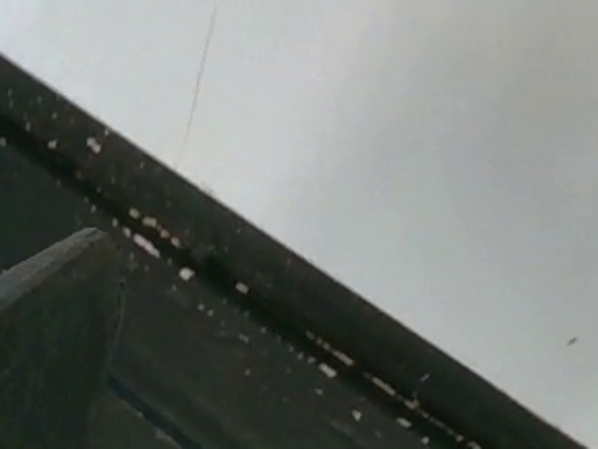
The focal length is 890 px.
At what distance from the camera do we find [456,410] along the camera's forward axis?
0.337m

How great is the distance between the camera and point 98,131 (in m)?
0.424

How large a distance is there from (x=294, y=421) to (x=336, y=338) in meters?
0.036

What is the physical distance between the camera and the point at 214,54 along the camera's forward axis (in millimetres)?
397

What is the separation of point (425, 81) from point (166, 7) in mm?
133

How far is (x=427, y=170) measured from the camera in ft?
1.143

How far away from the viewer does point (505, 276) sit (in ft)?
1.088

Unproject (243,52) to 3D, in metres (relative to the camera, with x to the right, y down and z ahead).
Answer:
(-0.024, -0.076, 0.390)

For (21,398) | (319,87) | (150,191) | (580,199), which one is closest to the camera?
(21,398)

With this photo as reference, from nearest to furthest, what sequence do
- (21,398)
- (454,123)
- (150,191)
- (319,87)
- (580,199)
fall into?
(21,398) → (580,199) → (454,123) → (319,87) → (150,191)

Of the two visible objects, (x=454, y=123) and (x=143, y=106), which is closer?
(x=454, y=123)

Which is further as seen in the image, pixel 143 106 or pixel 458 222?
pixel 143 106

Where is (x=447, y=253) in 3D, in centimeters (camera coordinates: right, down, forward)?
(5.8, 1.1, 34.2)

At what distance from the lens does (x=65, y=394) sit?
130mm

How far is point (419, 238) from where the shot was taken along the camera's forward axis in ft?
1.141

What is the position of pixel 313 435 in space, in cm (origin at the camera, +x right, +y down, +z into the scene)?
(0.7, 8.2, 35.6)

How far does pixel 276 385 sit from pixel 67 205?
13.3 centimetres

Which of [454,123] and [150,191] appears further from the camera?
[150,191]

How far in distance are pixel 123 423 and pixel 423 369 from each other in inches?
5.21

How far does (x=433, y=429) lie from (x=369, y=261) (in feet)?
0.225

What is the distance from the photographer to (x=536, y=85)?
33.2 cm

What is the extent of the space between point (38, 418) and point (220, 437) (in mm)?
260

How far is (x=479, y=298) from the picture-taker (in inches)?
13.20
